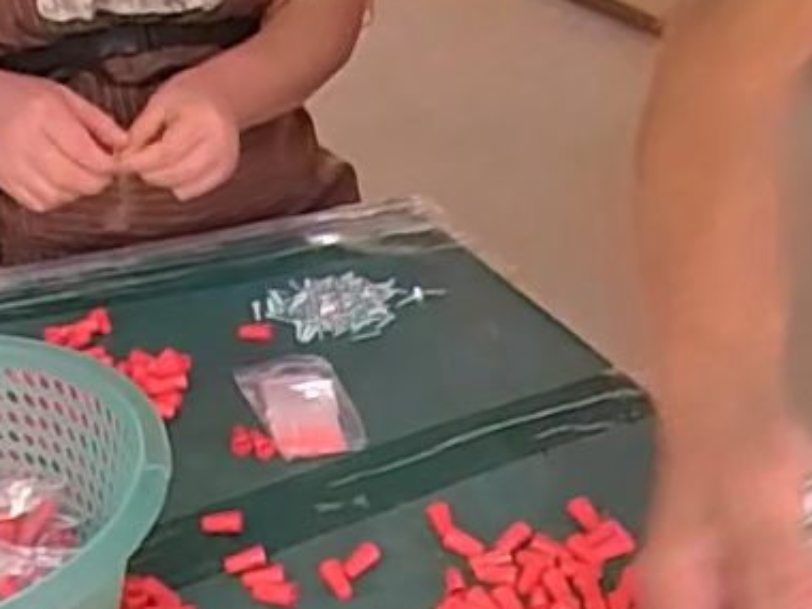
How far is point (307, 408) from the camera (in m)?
0.78
